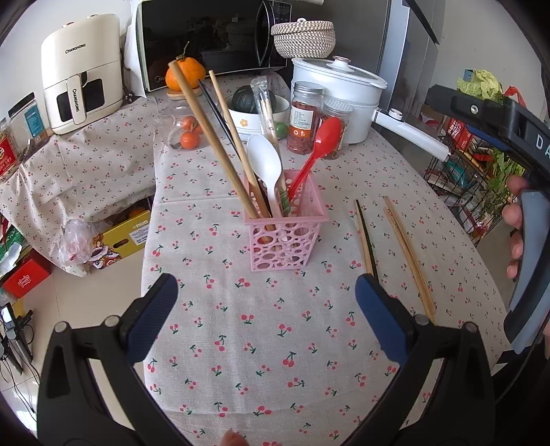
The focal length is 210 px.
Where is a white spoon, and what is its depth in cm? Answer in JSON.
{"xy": [262, 155], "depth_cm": 20.8}
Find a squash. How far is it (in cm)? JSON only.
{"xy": [191, 68], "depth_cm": 30.5}
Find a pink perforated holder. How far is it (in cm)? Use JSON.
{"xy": [285, 246], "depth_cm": 21.6}
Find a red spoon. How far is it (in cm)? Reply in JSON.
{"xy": [327, 137], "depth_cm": 20.1}
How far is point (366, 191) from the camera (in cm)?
36.3
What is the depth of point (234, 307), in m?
0.220
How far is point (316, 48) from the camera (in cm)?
38.0
